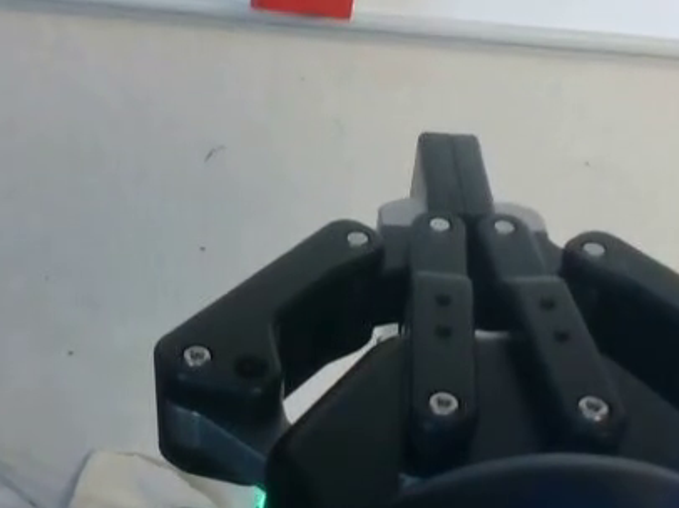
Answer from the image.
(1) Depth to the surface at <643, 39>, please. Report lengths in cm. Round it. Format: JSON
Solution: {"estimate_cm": 56}
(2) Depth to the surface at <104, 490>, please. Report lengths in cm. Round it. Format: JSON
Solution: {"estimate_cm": 82}
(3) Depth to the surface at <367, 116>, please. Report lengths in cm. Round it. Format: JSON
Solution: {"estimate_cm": 60}
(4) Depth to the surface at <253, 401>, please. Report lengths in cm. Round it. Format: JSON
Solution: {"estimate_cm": 15}
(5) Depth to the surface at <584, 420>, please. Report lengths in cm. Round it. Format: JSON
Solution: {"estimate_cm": 13}
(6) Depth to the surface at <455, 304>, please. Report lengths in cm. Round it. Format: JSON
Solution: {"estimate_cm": 16}
